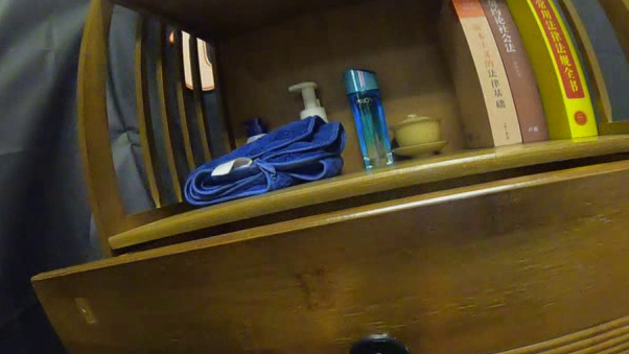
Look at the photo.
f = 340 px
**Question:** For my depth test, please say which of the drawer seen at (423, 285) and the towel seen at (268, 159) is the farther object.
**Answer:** the towel

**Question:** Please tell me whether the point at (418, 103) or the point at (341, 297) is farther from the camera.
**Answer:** the point at (418, 103)

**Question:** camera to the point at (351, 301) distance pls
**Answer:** 15.4 centimeters

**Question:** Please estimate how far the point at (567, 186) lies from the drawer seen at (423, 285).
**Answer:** 9.2 centimeters

